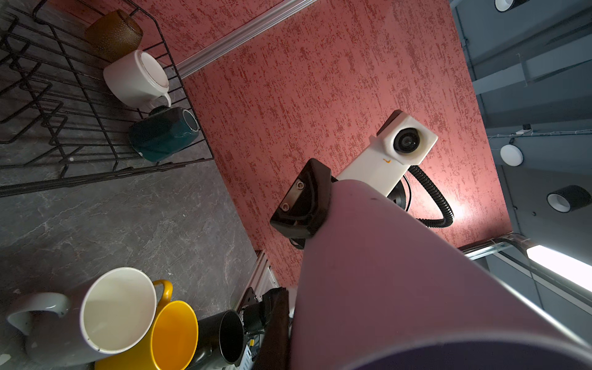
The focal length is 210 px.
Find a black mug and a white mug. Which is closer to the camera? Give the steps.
Black mug: pixel (214, 356), depth ≈ 34.3 cm
White mug: pixel (136, 79), depth ≈ 41.0 cm
Depths: 34.3 < 41.0
Answer: black mug
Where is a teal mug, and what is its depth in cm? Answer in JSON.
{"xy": [167, 131], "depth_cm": 41.6}
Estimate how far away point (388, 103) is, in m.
0.75
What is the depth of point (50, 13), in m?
0.38
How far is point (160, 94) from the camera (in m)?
0.45
